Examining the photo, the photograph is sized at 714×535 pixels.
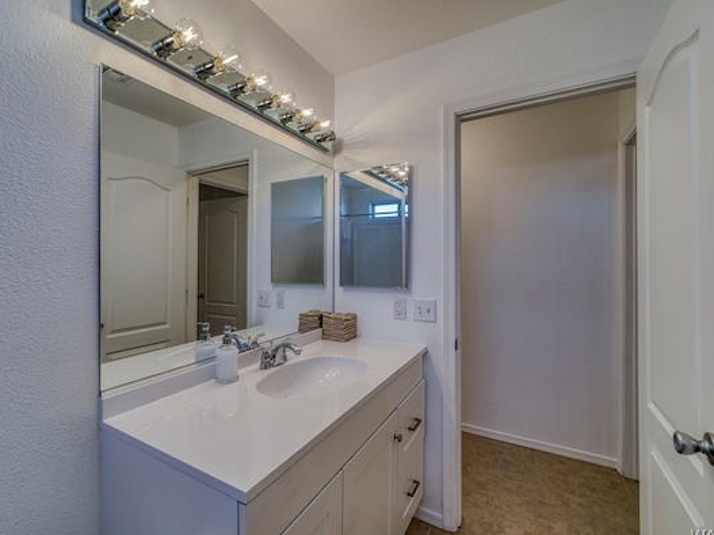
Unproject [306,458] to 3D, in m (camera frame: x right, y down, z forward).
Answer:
(-0.12, 0.46, 0.79)

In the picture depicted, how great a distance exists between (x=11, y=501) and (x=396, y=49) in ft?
7.09

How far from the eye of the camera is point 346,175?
1.87 m

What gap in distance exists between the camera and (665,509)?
1034 millimetres

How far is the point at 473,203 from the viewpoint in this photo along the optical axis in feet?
8.26

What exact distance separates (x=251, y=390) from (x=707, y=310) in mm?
1207

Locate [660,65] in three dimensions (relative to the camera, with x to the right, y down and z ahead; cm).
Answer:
(91, -61, 106)

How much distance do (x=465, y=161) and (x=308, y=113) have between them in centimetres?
139

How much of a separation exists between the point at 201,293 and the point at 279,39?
123 cm

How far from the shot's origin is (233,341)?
4.16 feet

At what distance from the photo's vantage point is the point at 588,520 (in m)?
1.72

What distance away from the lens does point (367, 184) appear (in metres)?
1.81

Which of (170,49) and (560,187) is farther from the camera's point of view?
(560,187)

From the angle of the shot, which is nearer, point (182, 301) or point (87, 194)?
point (87, 194)

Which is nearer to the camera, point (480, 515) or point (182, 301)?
point (182, 301)

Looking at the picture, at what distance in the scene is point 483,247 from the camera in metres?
2.49

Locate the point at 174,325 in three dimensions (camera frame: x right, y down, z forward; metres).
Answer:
(-0.65, 0.21, 1.12)

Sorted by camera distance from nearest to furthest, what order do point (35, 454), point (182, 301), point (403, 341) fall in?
point (35, 454) → point (182, 301) → point (403, 341)

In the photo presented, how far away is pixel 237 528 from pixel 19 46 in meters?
1.15

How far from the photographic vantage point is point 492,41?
5.14 ft

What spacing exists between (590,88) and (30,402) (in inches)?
83.4

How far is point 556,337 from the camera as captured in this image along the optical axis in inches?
90.2

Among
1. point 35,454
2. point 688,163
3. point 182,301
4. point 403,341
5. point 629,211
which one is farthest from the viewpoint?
point 629,211
